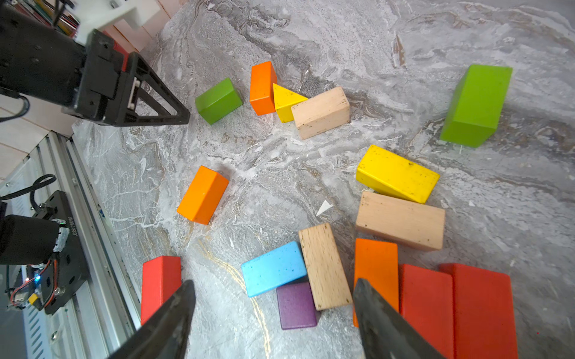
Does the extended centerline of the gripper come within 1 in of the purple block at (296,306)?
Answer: no
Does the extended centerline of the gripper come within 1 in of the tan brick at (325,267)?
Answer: no
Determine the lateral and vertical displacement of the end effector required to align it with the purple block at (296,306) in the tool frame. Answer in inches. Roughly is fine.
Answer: right by 1 in, down by 3 in
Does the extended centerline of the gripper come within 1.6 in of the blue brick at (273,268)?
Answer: no
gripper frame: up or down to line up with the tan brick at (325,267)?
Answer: down
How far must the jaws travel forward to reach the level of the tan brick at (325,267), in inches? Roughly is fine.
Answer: 2 in
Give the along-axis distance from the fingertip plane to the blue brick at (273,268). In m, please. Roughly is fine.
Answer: 0.06 m
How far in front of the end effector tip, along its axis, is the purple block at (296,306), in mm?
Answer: 41 mm
